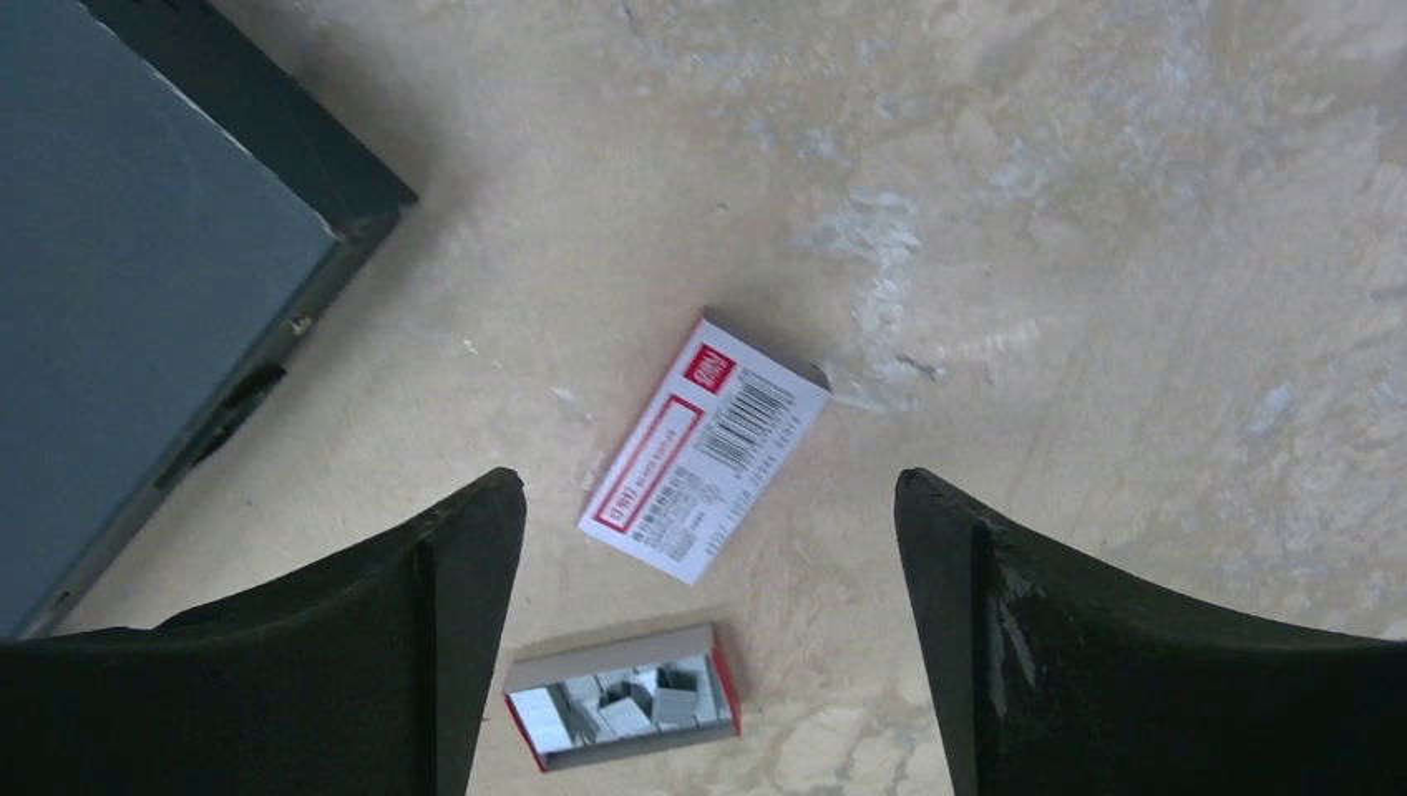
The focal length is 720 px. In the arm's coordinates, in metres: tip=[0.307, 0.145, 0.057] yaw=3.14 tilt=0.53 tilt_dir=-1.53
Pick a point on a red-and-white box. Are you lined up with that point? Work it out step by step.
Red-and-white box: pixel (735, 407)
Spot straight below the gripper: (714, 423)
Offset right in the image ≈ 0.005 m
Offset up in the image ≈ 0.004 m
Image right, in the arm's axes = (cos(yaw), sin(yaw)) = (cos(3.14), sin(3.14)) = (-1.000, 0.002)
Image up, in the arm's axes = (-sin(yaw), cos(yaw)) = (-0.002, -1.000)
Move = offset right × image right + offset up × image up = 0.005 × (-1.000, 0.002) + 0.004 × (-0.002, -1.000) = (-0.005, -0.004) m
New position = tip + move = (0.307, 0.145) + (-0.005, -0.004) = (0.302, 0.141) m
Length of the move = √((-0.005)² + (-0.004)²) = 0.006 m
Lined up (within 0.02 m)? 0.006 < 0.02, so yes
